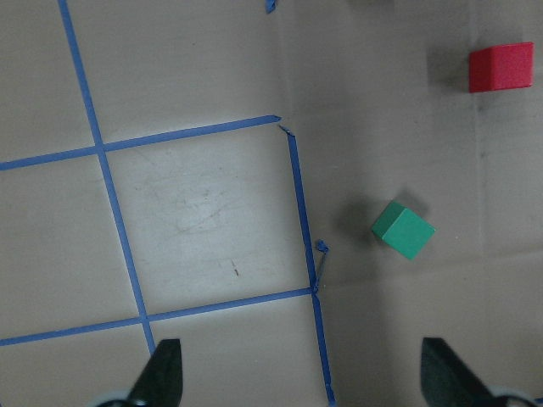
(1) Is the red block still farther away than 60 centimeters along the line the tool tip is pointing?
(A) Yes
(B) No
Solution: (B)
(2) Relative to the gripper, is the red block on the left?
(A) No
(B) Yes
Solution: (A)
